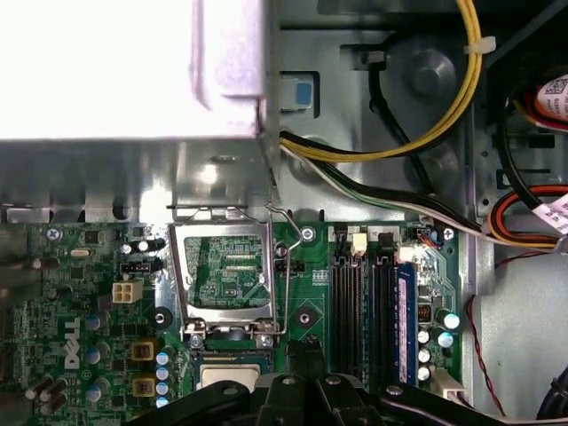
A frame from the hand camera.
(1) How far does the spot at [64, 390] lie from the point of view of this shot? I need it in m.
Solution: 0.183 m.
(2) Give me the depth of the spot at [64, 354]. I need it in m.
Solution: 0.183 m.
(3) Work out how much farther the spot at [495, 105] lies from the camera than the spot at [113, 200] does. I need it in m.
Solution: 0.035 m.
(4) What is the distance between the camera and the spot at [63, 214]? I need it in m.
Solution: 0.191 m.
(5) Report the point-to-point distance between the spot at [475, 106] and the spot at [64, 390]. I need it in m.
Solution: 0.268 m.
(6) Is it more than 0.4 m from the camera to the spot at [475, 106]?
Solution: No.
